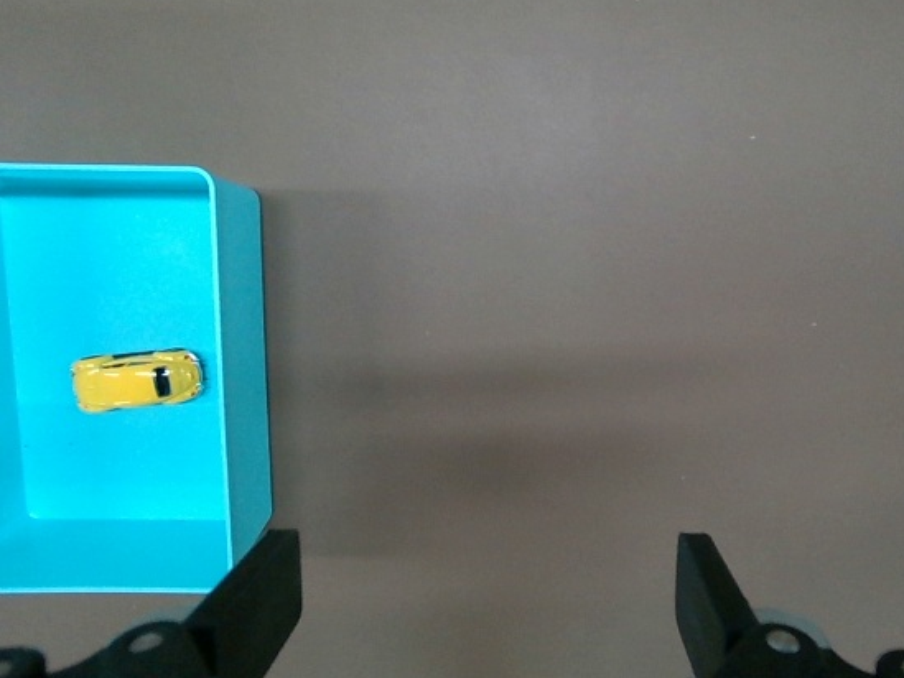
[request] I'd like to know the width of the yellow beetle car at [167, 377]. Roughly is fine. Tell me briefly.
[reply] The width of the yellow beetle car at [167, 377] is 2in.
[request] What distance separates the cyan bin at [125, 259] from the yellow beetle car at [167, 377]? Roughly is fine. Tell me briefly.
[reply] The distance from the cyan bin at [125, 259] to the yellow beetle car at [167, 377] is 4in.
